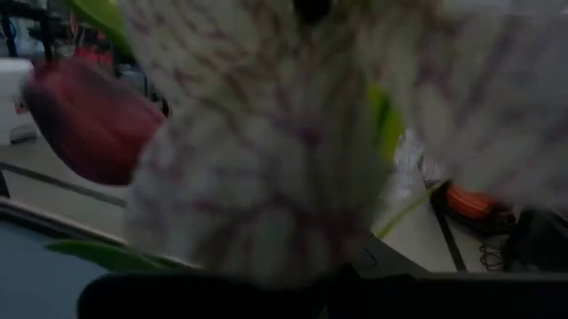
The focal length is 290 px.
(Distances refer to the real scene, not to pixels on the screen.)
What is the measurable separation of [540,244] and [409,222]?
766mm

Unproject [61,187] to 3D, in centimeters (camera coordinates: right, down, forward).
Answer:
(-150.4, 17.3, 190.9)

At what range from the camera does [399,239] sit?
200.0 centimetres

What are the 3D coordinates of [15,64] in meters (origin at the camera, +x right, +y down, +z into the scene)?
(-2.166, -0.780, 2.286)

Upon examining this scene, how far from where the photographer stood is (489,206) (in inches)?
86.81

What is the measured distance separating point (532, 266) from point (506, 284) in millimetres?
2309

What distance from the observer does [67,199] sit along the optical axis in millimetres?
1807

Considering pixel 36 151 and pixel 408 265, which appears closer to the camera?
pixel 408 265

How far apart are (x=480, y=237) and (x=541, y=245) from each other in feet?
1.819

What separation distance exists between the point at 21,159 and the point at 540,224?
3.503 meters

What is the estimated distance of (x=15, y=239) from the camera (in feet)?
1.354

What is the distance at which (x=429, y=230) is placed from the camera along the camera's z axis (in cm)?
215.2

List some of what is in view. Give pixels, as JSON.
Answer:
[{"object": "dark red bloom", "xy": [84, 124]}, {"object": "pale streaked bloom", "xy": [265, 133]}]

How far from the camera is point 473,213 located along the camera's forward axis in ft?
7.371

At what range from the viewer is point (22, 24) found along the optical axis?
149.70 inches

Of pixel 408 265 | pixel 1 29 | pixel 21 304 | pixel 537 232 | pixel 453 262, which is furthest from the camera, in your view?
pixel 1 29

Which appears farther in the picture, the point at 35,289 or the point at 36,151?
the point at 36,151

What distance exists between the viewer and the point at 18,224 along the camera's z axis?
1.433 ft
